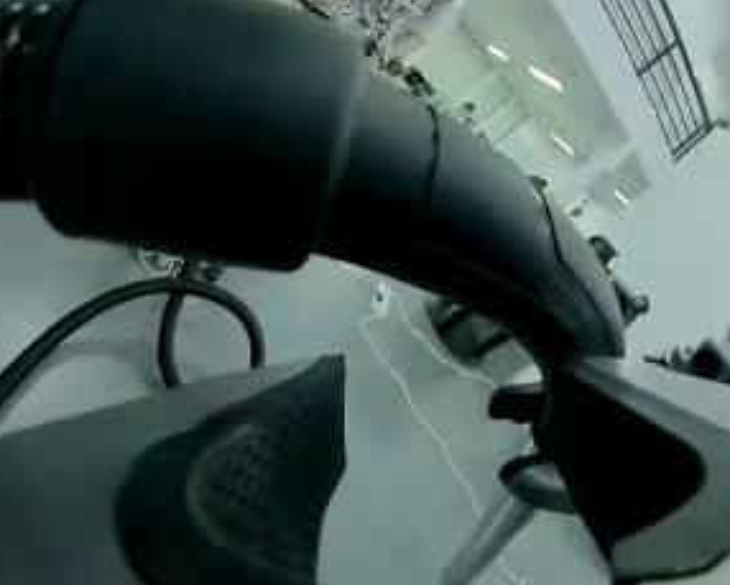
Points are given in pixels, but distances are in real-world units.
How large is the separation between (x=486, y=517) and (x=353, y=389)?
0.799 metres

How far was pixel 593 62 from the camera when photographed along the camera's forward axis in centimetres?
325.5

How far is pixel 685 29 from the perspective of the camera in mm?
2971

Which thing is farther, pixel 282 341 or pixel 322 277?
pixel 322 277

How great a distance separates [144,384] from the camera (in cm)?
95.1

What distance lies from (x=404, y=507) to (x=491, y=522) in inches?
20.56

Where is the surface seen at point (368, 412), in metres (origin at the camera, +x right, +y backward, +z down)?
(0.007, -1.506, 0.450)

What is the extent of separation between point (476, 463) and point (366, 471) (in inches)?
27.72

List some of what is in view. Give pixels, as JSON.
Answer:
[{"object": "handle", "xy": [248, 154]}]

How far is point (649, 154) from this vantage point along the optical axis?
408.6cm

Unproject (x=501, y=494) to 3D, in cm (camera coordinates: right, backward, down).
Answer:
(59.1, -176.0, 98.2)

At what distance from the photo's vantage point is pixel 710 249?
3364 mm

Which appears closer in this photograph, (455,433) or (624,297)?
(455,433)

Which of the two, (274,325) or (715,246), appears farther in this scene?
(715,246)

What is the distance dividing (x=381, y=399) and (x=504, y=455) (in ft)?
2.863

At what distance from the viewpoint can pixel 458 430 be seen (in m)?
1.856

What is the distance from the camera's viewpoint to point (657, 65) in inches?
130.43

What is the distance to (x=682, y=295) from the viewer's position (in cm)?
344.1
